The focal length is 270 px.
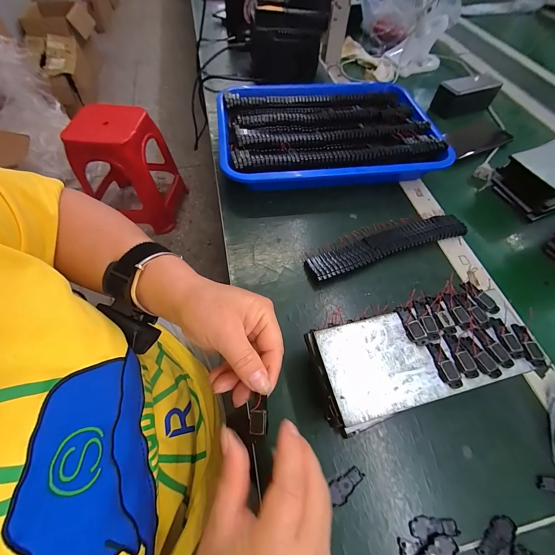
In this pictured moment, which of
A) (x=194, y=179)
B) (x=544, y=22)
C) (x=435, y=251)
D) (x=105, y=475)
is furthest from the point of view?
(x=194, y=179)

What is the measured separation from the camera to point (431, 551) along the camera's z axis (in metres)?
0.214

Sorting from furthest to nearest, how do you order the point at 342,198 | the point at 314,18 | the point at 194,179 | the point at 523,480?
the point at 194,179, the point at 314,18, the point at 342,198, the point at 523,480

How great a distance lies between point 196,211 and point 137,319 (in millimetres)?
1297

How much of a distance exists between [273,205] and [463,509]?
39.2 centimetres

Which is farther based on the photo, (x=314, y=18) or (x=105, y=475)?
(x=314, y=18)

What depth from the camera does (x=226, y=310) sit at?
0.706ft

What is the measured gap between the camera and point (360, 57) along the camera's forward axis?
0.689 metres

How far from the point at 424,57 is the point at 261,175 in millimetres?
634

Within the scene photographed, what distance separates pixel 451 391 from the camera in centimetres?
22.7

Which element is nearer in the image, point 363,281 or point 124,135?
point 363,281

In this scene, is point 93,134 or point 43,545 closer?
point 43,545

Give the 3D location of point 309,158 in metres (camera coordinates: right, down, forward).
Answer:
(0.048, -0.175, 0.400)

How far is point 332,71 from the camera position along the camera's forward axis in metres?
0.678

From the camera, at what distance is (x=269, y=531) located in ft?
0.490

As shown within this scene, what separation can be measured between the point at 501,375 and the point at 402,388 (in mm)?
89

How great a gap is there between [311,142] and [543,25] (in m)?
1.235

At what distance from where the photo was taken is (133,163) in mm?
1176

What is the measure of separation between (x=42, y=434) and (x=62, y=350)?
50 millimetres

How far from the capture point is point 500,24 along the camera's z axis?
962 mm

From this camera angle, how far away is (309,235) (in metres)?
0.384

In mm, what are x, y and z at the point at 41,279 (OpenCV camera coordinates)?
(-176, 2, 203)

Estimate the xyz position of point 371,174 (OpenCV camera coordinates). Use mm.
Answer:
(141, -153, 405)
